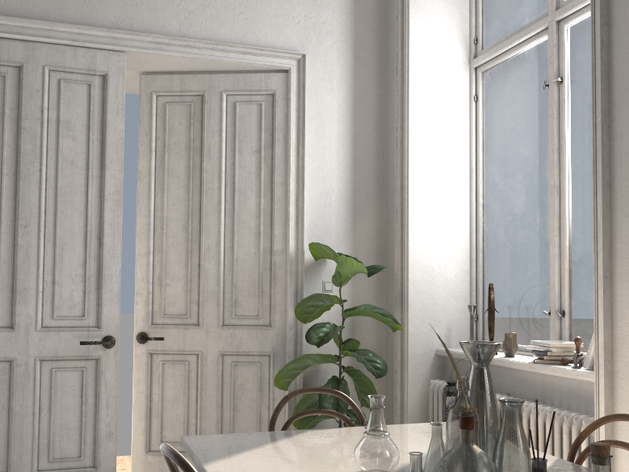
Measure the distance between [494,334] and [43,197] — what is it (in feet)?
9.68

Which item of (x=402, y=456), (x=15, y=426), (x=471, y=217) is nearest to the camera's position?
(x=402, y=456)

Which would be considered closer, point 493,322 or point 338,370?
point 493,322

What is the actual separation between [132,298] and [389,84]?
41629 millimetres

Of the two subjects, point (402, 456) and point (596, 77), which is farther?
point (596, 77)

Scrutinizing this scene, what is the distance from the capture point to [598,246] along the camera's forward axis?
9.70ft

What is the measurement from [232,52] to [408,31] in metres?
1.18

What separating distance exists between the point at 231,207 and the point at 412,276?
1.31 metres

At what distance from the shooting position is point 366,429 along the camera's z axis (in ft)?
6.70

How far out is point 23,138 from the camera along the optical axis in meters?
4.36

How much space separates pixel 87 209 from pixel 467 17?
2.84 meters

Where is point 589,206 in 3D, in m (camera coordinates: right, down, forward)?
(1.46, -0.16, 3.78)

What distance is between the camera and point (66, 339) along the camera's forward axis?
4355 mm

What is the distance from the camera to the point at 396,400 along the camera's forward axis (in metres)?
4.70

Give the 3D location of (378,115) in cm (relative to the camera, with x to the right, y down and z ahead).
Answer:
(45, -85, 510)

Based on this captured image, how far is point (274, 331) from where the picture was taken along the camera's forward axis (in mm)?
4786

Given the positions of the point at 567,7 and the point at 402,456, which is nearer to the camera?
the point at 402,456

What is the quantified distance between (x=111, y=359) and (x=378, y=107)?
97.8 inches

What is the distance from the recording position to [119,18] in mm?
4580

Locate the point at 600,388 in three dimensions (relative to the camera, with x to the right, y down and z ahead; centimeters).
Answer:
(117, 62, 291)

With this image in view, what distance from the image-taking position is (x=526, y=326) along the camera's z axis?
4.27m

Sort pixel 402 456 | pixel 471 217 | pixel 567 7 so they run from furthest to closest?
pixel 471 217
pixel 567 7
pixel 402 456

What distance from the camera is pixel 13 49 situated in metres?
4.39
